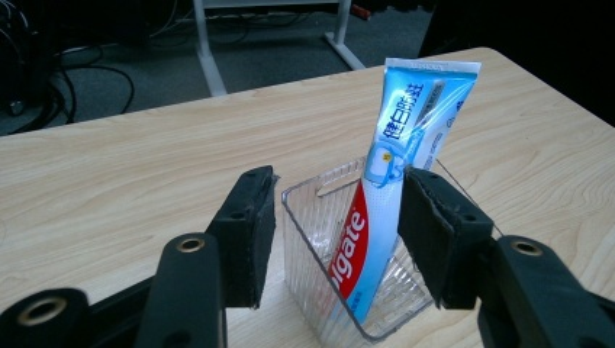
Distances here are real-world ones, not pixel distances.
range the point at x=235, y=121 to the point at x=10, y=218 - 22.9 cm.
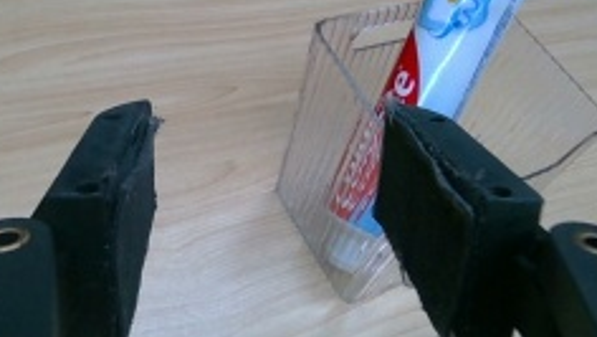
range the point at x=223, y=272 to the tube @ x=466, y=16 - 17.0 cm.
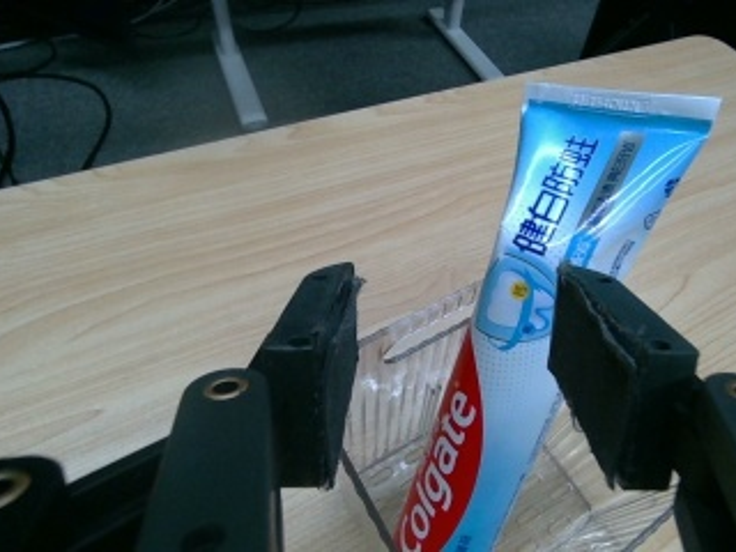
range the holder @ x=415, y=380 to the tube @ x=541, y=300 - 6.2 cm.
